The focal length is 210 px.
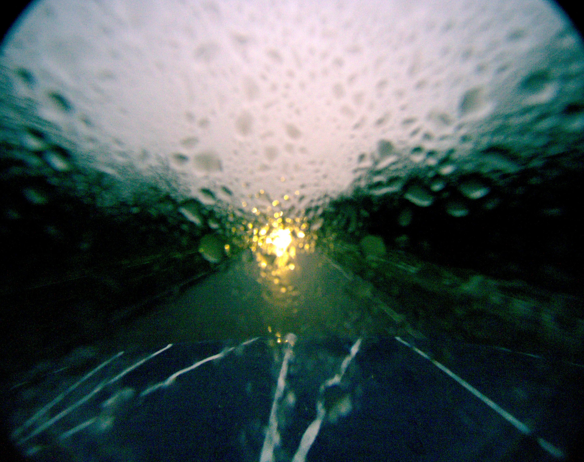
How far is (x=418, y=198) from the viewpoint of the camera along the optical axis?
47.8 feet

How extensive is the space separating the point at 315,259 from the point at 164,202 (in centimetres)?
2070

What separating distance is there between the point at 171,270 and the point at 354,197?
28.4m

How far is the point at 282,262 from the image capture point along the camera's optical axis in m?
10.6

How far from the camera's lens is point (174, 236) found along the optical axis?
25420mm

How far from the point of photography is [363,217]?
2648 centimetres

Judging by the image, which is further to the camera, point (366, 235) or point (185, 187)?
point (185, 187)

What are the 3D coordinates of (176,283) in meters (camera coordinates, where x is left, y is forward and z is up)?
(3.83, 6.75, -1.65)

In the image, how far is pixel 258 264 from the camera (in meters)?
10.1

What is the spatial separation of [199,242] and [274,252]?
14.7m

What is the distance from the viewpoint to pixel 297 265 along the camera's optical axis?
9.56 metres

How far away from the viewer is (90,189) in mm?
39897

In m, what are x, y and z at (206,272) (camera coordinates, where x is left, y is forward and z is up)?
(3.66, 8.70, -1.68)

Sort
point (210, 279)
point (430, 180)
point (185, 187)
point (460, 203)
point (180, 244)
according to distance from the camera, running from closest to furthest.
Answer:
point (210, 279), point (460, 203), point (430, 180), point (180, 244), point (185, 187)

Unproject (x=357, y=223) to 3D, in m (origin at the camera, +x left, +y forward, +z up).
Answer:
(-8.14, 26.20, 1.27)

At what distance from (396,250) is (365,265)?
8186 millimetres

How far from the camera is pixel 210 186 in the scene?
38716 millimetres

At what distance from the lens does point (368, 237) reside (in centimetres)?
2273

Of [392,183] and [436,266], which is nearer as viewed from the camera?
[436,266]

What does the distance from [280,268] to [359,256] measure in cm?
590

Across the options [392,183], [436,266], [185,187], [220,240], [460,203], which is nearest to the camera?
[436,266]

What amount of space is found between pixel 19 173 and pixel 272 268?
37.2 ft

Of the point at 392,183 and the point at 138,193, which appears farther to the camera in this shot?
the point at 138,193
